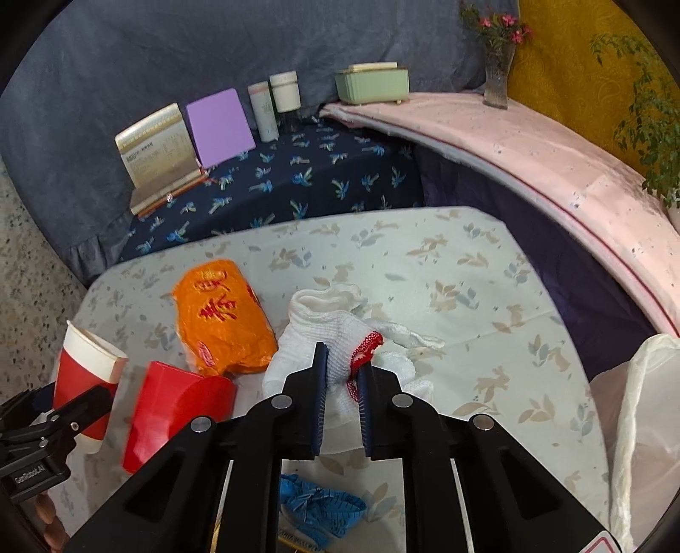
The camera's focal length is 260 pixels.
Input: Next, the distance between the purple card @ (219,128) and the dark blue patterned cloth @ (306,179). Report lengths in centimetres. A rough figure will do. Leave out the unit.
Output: 38
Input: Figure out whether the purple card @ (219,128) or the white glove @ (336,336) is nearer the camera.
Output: white glove
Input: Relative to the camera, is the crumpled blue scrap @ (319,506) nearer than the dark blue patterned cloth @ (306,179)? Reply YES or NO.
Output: YES.
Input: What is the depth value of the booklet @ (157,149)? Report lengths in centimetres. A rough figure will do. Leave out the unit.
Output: 53
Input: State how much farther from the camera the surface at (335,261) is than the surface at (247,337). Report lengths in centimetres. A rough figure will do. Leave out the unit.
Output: 7
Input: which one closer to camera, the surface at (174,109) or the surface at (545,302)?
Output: surface at (545,302)
